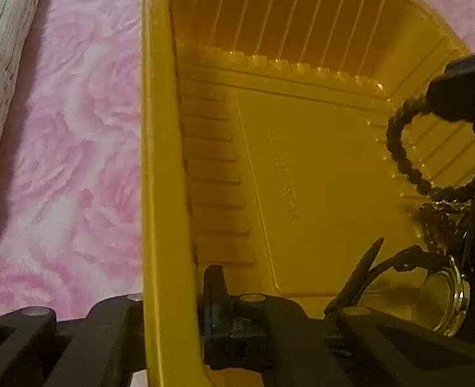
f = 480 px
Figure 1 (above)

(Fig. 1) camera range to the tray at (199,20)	27.5 centimeters.
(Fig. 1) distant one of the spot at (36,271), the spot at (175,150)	The spot at (36,271).
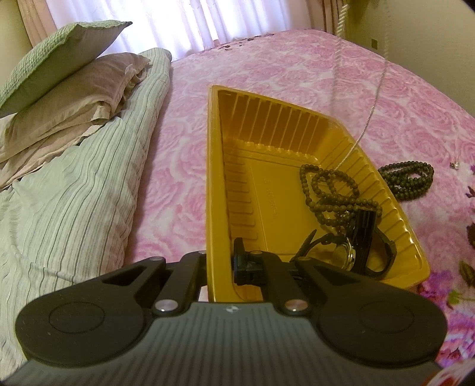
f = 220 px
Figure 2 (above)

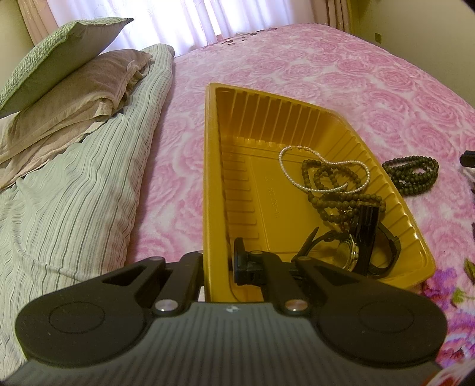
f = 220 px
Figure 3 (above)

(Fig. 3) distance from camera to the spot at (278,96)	27.2 centimeters.
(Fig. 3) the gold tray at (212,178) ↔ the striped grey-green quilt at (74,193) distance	23.1 centimeters.
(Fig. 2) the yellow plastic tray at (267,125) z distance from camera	28.8 centimeters.
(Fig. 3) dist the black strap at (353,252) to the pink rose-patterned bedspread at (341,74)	51.4 centimeters.
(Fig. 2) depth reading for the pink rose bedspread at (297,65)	62.9 centimeters.
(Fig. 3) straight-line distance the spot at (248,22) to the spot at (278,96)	158.8 centimeters.
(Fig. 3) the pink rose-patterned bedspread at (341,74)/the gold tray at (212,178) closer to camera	The gold tray.
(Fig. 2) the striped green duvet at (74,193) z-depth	25.1 centimeters.
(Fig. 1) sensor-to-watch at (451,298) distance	18.1 centimeters.
